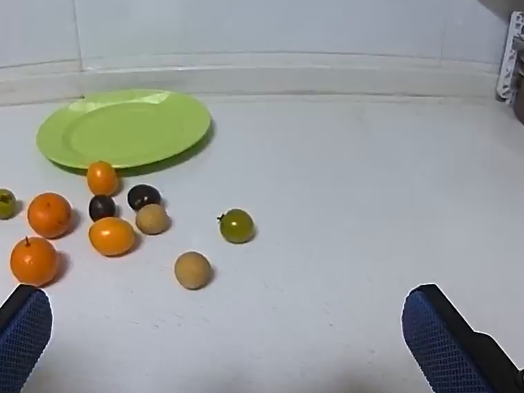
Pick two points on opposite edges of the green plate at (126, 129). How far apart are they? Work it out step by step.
Actual span ~ 21.5 cm
Edges: (36, 136), (210, 122)
Span in the image = sqrt((210 - 36)**2 + (136 - 122)**2) = 175 px
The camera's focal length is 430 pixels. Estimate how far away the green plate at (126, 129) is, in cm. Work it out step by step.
Distance from the camera = focal length * actual span / span in the image = 430 * 21.5 / 175 = 52.8 cm
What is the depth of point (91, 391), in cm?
22.7
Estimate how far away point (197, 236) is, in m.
0.359
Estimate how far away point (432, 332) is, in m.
0.088
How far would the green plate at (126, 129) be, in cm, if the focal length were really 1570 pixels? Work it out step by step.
Distance from the camera = focal length * actual span / span in the image = 1570 * 21.5 / 175 = 192.9 cm
